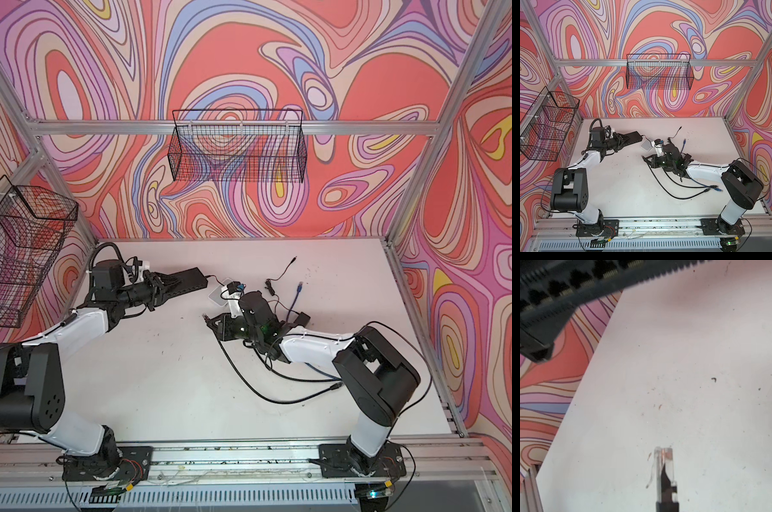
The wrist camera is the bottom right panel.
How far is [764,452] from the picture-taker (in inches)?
7.07

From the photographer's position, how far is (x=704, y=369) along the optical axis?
0.268m

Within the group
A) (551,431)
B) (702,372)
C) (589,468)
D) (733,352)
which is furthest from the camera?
(551,431)

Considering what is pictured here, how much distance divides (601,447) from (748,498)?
0.855ft

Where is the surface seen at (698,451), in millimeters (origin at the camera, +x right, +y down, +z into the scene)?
(58, 67, 230)

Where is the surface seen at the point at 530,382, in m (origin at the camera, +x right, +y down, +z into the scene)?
(-0.273, -0.004, 0.556)

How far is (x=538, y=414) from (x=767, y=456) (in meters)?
0.550

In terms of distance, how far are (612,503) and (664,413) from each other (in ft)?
0.465

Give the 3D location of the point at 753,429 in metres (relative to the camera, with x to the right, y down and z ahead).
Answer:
(0.101, 0.039, 0.194)

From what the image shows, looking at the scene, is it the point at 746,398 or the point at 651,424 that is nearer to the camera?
the point at 746,398

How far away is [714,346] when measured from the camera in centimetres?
27.0

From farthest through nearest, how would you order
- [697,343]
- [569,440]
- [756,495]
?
1. [569,440]
2. [697,343]
3. [756,495]

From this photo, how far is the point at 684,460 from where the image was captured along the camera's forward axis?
0.241 metres

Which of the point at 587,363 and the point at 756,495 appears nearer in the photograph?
the point at 756,495

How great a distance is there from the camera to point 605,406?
416mm

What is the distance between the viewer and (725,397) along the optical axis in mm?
231

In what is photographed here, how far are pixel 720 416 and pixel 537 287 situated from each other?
187 millimetres

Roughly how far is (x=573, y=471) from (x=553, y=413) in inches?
8.72

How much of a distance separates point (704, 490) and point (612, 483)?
0.529 feet

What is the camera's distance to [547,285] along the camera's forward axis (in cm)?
12.2

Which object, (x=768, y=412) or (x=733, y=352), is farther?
(x=733, y=352)

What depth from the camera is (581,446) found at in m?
0.432

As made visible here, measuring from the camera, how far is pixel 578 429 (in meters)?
0.469
